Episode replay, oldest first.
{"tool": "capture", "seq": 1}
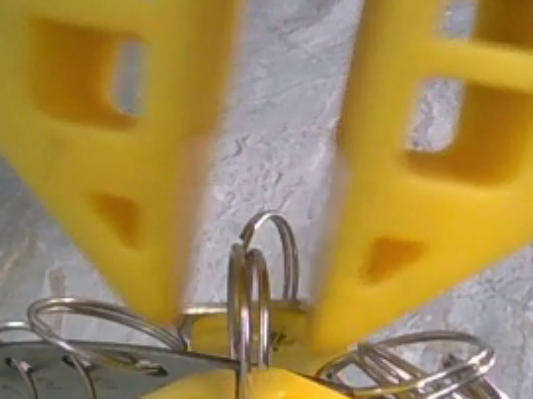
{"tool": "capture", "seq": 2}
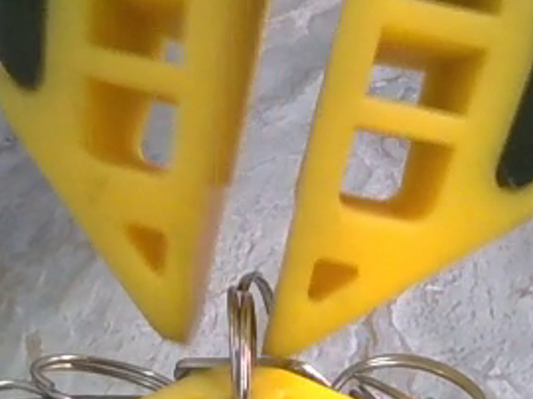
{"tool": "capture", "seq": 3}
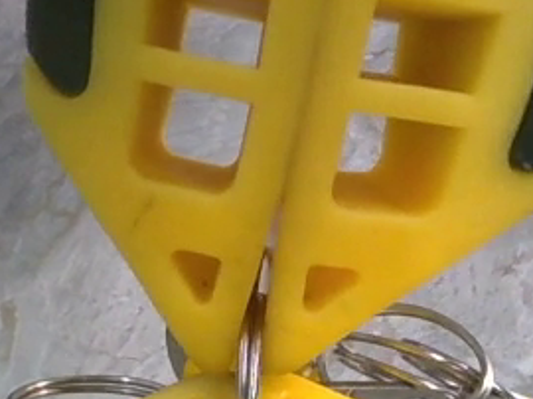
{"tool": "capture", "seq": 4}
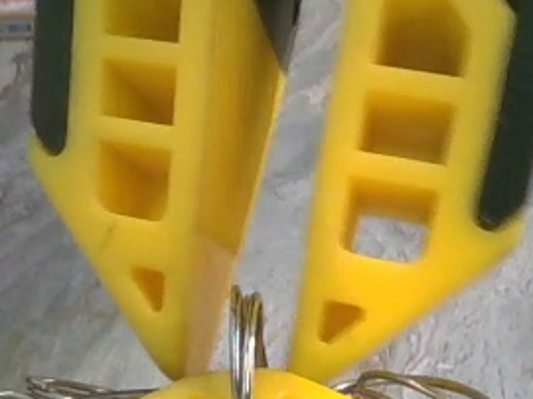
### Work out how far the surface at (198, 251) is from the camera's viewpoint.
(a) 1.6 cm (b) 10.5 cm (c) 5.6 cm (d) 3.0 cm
(b)

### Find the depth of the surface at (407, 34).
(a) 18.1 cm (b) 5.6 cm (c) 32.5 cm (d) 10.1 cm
(d)

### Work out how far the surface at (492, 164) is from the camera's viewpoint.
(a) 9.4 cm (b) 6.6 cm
(a)

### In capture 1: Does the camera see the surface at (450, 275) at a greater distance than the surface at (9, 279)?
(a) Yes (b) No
(b)

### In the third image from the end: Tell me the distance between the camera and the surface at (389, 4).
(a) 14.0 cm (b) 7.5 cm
(b)

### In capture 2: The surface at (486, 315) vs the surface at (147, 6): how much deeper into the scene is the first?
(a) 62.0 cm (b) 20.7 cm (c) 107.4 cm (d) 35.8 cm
(b)

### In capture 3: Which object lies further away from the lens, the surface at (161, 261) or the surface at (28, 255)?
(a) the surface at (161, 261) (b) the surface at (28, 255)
(b)

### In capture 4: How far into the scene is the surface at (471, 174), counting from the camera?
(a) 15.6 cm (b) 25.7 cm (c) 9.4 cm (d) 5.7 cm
(c)

